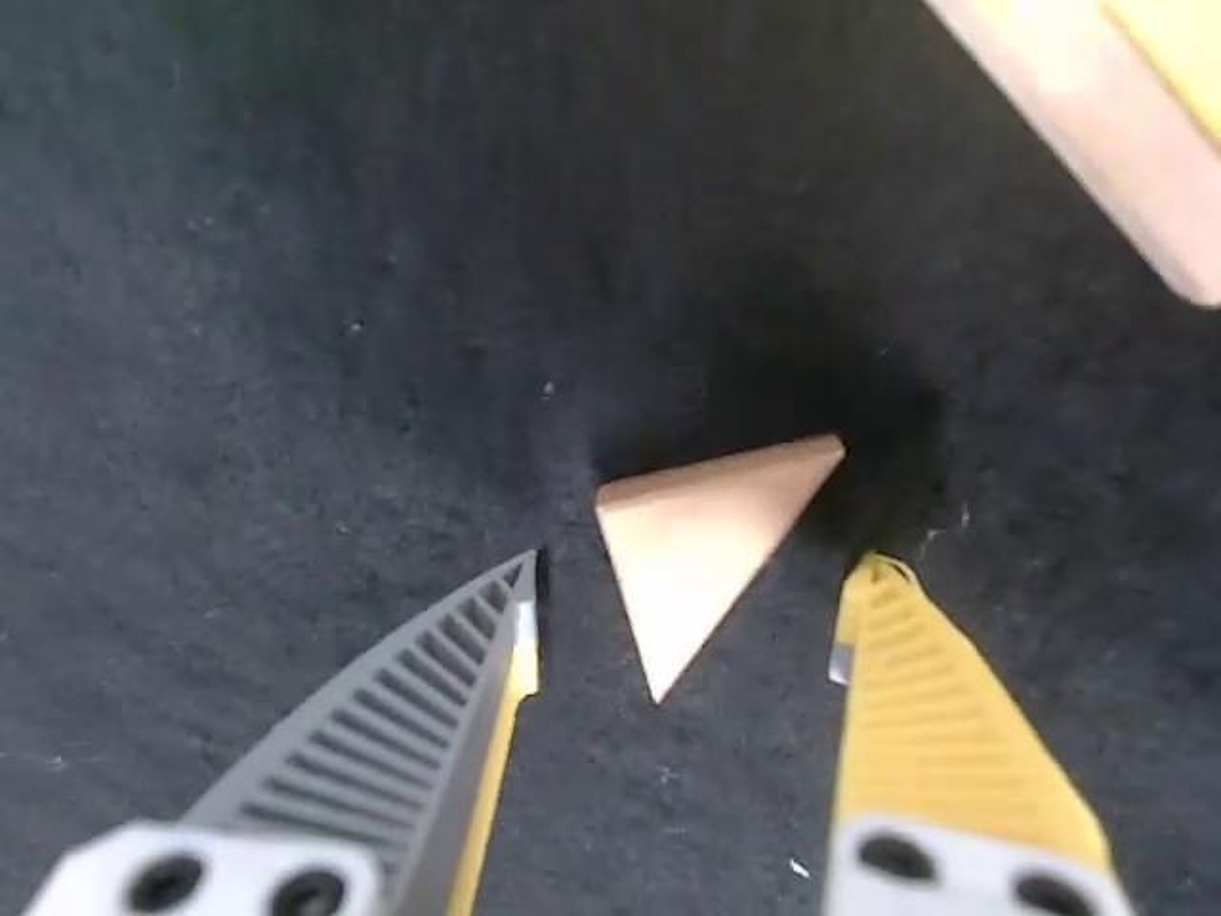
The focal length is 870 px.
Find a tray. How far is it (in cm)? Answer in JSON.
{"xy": [1097, 115], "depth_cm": 10.0}
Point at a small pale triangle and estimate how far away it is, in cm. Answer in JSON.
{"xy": [703, 535], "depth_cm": 12.1}
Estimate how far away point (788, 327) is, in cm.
11.6
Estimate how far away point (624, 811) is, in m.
0.153
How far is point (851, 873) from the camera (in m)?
0.071
